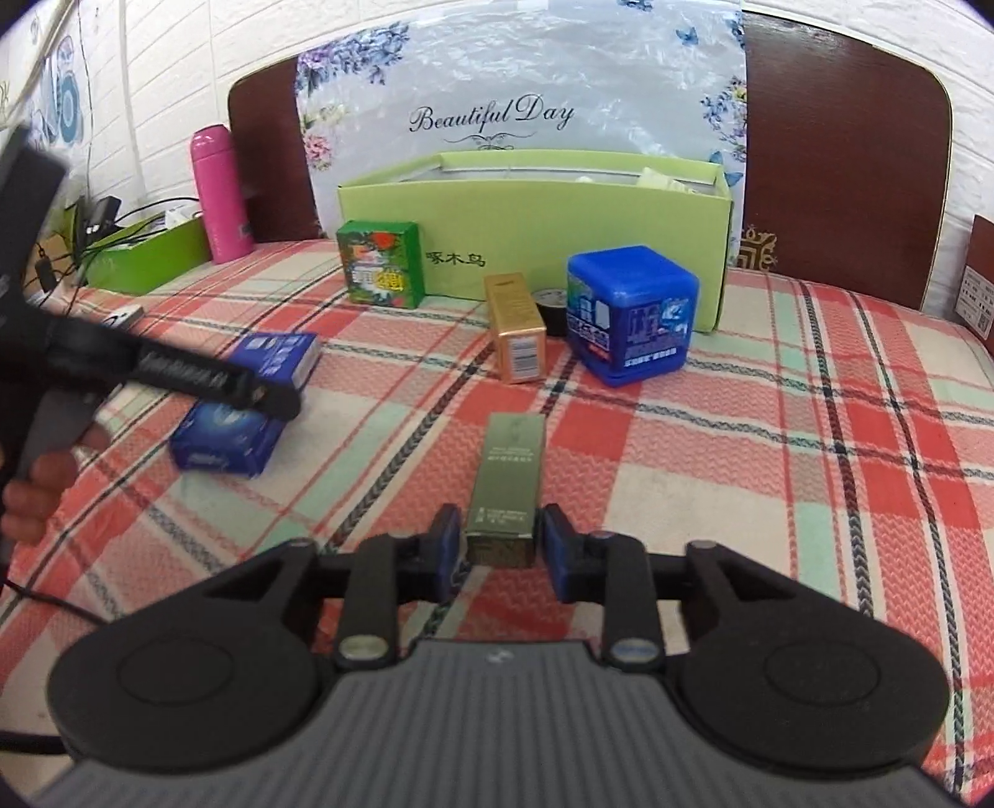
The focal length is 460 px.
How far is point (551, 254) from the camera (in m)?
0.280
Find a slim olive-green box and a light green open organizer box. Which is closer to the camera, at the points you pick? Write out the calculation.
Slim olive-green box: at (506, 490), depth: about 15.7 cm
Light green open organizer box: at (558, 237), depth: about 27.0 cm
Depths: 15.7 < 27.0
Answer: slim olive-green box
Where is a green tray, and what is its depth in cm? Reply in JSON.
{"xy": [148, 251], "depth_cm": 45.8}
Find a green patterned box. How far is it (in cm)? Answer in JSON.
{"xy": [382, 265], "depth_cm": 31.3}
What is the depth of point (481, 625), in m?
0.138
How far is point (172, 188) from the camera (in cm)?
63.6
